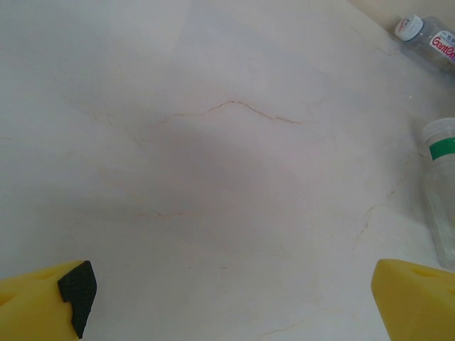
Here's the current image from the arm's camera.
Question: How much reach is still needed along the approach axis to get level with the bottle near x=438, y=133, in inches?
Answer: 8.8 inches

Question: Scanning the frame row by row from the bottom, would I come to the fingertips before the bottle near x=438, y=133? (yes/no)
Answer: yes

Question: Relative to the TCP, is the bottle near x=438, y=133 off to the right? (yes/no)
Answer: yes

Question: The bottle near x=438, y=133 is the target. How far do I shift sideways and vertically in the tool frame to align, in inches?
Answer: 9.0 inches to the right, then 0.9 inches down

